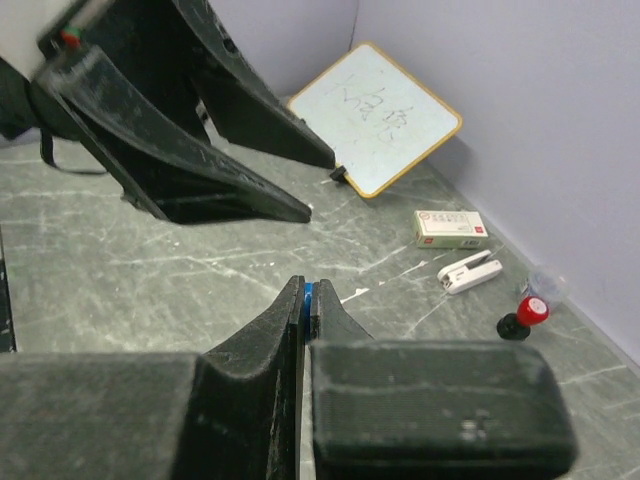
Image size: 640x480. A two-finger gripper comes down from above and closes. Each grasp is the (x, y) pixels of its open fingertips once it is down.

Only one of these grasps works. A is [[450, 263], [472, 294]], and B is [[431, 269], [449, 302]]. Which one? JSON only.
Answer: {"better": "A", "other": "off_balance"}

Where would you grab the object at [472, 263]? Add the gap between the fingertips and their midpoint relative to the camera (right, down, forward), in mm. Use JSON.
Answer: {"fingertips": [[450, 262], [490, 288]], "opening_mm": 70, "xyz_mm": [224, 59, 615]}

